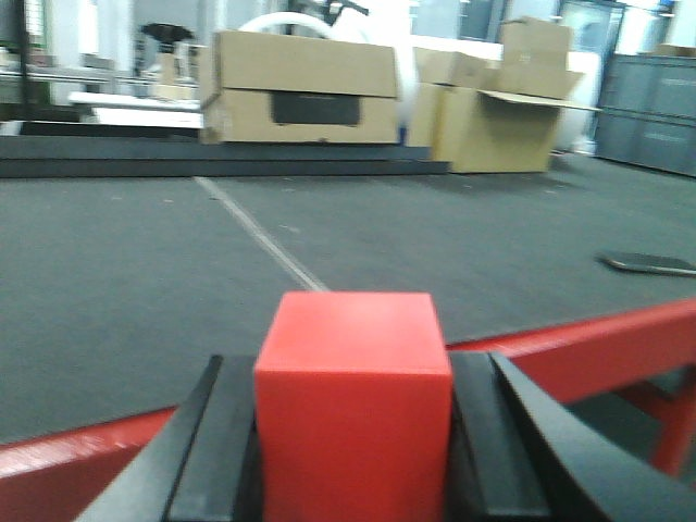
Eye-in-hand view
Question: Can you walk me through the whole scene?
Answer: A red block sits between the dark jaws of a gripper in the foreground, in front of a dark grey surface with a red edge. A flat dark object lies on the surface to the right. Cardboard boxes and other equipment fill the background, with grey bins at the far right.

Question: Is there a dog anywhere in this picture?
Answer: No, there is no dog in view.

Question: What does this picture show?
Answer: It shows a close view of a red block at a dark gripper beside a red-edged dark grey surface, with cardboard boxes in the background.

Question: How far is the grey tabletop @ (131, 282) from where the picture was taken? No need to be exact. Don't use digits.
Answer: Seventy-three centimetres

